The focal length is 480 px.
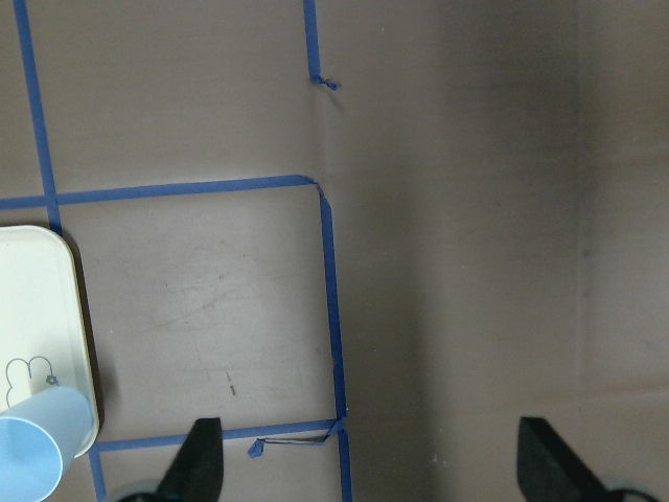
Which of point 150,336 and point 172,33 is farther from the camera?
point 150,336

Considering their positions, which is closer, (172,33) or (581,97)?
(172,33)

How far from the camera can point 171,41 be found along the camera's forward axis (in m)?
0.41

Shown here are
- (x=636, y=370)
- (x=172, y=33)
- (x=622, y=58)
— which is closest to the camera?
(x=172, y=33)

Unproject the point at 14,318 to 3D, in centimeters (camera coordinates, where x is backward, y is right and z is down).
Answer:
(-44.0, -29.4, 6.0)

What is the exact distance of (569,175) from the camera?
1.481 ft

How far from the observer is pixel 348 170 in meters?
0.44

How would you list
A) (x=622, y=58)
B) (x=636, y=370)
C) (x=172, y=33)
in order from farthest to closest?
1. (x=636, y=370)
2. (x=622, y=58)
3. (x=172, y=33)

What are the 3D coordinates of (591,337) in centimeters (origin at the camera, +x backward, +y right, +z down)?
(-47.8, 25.1, 8.3)

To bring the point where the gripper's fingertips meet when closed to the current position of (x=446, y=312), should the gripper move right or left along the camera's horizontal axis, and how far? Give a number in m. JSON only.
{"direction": "right", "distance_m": 0.093}

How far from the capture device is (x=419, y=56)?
42.6 centimetres

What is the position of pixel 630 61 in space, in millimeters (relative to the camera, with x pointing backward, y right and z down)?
(-438, 267, -174)

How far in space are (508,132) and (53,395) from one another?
470 mm

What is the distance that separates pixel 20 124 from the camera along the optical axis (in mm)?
415

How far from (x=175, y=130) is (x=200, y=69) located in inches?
2.21

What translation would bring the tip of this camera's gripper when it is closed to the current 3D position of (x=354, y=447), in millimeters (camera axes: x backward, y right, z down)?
(-321, 5, 135)

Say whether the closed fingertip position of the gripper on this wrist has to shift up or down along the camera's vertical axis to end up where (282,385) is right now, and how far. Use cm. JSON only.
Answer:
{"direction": "down", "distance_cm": 7.0}

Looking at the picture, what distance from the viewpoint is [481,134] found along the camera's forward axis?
440mm

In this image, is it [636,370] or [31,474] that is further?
[636,370]

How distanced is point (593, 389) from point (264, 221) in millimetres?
367

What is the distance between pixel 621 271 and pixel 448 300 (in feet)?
0.56

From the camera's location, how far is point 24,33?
40.4 cm

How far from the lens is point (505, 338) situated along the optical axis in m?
0.47

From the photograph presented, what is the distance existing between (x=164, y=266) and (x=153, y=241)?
0.03 metres

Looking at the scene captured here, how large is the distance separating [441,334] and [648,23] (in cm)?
33.9

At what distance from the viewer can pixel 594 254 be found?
465mm

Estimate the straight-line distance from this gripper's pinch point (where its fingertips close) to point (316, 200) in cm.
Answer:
30.1
